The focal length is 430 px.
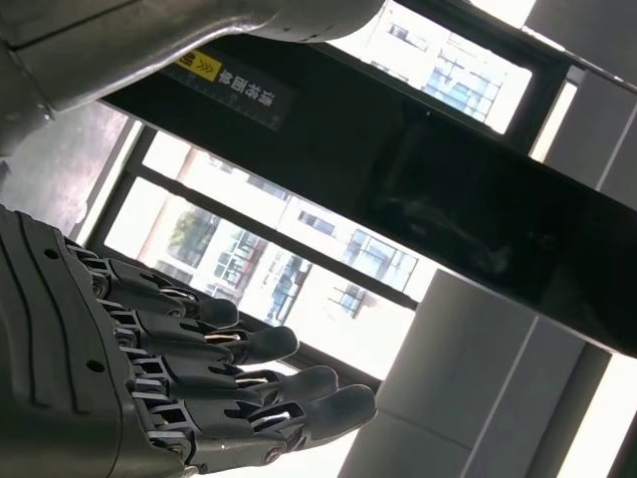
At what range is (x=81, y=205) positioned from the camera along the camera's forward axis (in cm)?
80.3

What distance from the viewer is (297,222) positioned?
3.07m

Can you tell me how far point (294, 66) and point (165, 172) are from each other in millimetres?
2697

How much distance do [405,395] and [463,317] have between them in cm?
60.9

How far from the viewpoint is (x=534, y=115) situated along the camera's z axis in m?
2.97

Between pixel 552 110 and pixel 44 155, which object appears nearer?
pixel 44 155

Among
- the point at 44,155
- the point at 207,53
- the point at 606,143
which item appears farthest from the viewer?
the point at 606,143

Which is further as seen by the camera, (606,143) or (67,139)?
(606,143)

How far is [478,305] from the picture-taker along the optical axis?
8.975 ft

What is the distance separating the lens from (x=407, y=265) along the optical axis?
3.06 meters

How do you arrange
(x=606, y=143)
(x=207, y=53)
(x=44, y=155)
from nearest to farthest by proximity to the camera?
(x=207, y=53)
(x=44, y=155)
(x=606, y=143)

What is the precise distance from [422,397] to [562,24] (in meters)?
2.57

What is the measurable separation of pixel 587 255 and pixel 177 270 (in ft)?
9.14

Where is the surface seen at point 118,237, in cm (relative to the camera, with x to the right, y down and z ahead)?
(-134.7, -1.1, 278.6)

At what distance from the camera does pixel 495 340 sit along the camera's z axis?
272.7cm

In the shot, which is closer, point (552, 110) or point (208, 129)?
point (208, 129)

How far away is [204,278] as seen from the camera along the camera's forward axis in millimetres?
2954

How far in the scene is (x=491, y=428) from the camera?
2713 millimetres

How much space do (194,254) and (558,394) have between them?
98.33 inches

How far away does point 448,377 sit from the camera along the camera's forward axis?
8.934ft

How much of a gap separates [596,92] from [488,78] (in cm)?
66.3

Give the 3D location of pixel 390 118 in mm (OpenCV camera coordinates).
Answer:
(73, -124, 449)

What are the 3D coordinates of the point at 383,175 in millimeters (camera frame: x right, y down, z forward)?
(66, -65, 450)
